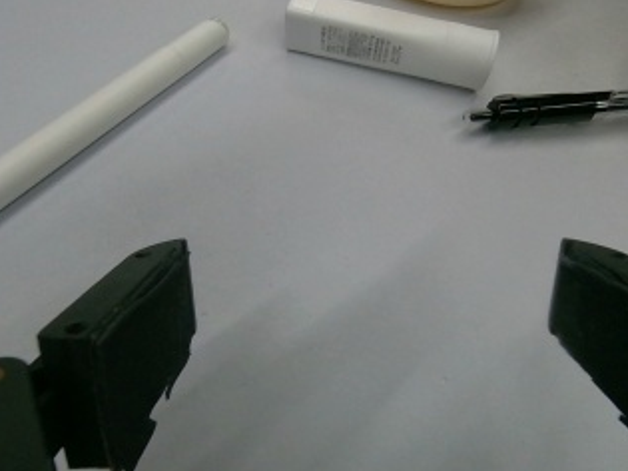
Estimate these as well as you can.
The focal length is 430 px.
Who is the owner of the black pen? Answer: The photograph does not indicate who owns the pen.
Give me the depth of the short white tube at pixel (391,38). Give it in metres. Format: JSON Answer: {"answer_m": 0.177}
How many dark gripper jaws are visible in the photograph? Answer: Two gripper jaws
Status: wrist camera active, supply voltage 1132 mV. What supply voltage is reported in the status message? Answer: 1132 mV
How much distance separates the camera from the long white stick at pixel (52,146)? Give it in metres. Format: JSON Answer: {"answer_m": 0.146}
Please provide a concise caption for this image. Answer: Open gripper above a pale surface with scattered objects
